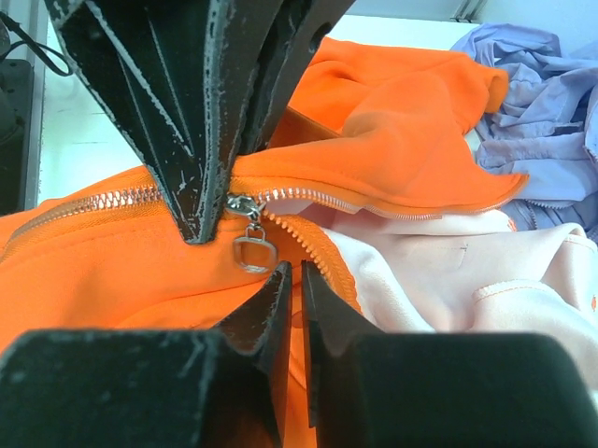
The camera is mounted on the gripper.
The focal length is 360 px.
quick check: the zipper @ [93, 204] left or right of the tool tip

left

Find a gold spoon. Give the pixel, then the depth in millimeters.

I can't spot any gold spoon.

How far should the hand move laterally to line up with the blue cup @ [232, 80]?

I can't answer that: there isn't a blue cup in the photo.

